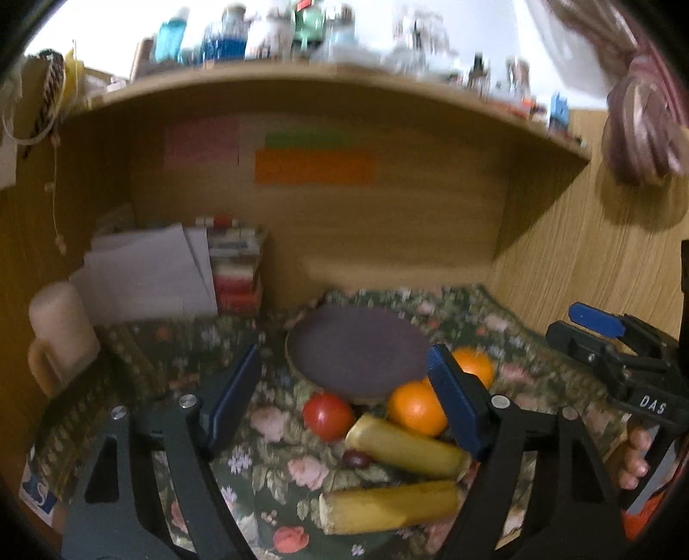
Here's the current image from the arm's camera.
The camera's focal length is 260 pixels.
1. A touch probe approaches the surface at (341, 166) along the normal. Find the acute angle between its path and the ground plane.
2 deg
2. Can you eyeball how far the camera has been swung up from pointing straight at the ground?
66 deg
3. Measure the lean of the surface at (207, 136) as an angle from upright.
1 deg
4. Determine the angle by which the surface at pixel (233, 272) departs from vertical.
7 deg
